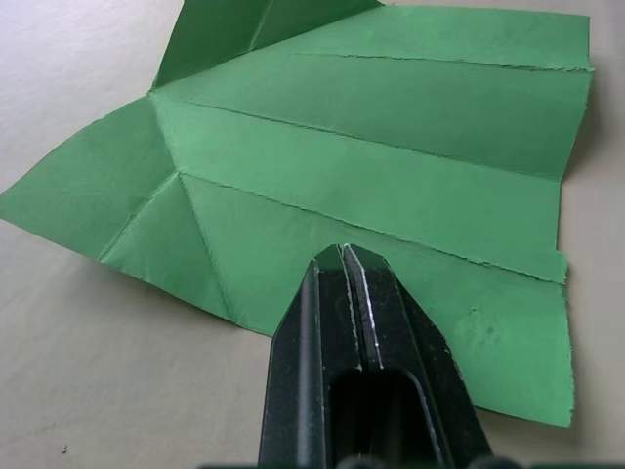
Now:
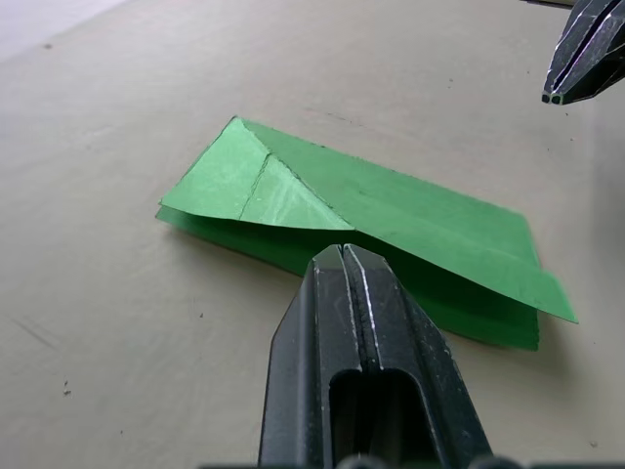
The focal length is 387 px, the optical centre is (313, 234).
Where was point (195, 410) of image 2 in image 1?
out of view
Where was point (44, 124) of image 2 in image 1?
out of view
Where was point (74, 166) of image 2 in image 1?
out of view
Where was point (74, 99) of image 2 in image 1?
out of view
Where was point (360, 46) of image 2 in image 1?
out of view
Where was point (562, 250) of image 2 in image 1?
[589, 189]
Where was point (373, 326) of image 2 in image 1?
on the gripper
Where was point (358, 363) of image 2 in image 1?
on the gripper
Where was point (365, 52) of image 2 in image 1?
out of view
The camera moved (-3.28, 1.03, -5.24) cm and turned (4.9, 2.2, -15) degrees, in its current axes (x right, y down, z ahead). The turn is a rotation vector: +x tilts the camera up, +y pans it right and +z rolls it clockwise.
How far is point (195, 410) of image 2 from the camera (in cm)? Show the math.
In image 1: out of view, so can't triangulate
Depth ≈ 11.2 cm
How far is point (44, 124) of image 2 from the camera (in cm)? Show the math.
In image 1: out of view, so can't triangulate
Depth ≈ 16.3 cm
